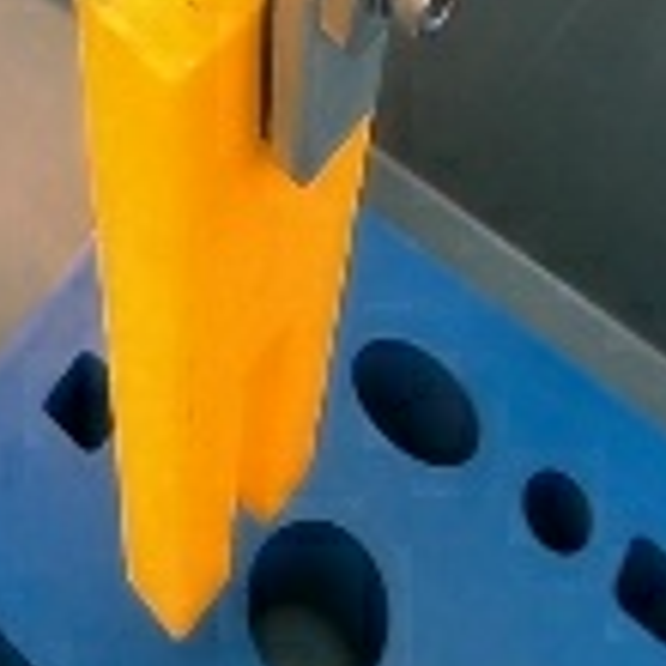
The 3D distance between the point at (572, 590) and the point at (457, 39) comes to 18.3 centimeters.
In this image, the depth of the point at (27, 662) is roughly 26.9 centimeters.
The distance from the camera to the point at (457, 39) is 40.4 centimeters.
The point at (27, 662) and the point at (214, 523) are 8.8 centimeters apart.
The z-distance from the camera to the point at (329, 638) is 32.9 centimeters.
